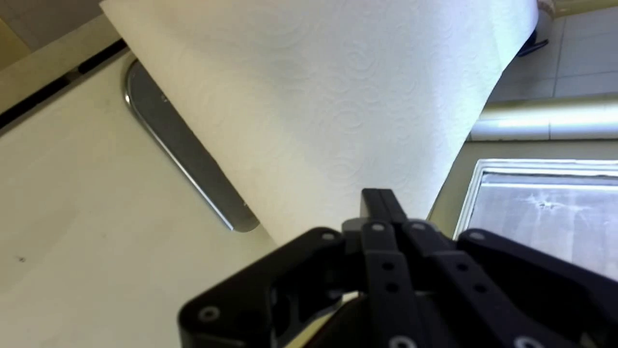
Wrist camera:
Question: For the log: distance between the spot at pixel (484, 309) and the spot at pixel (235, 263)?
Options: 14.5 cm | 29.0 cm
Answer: 29.0 cm

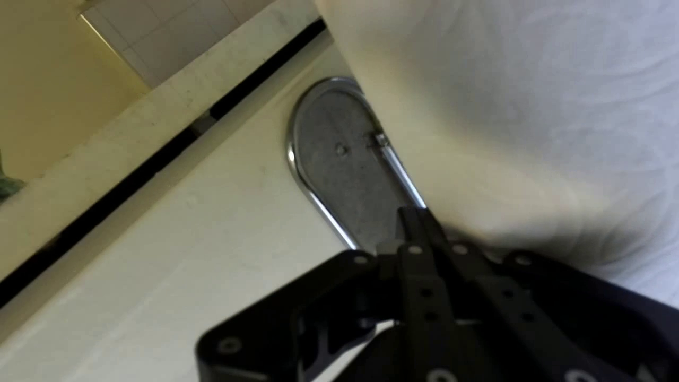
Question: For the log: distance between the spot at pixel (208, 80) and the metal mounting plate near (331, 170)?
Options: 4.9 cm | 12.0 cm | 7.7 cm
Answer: 7.7 cm

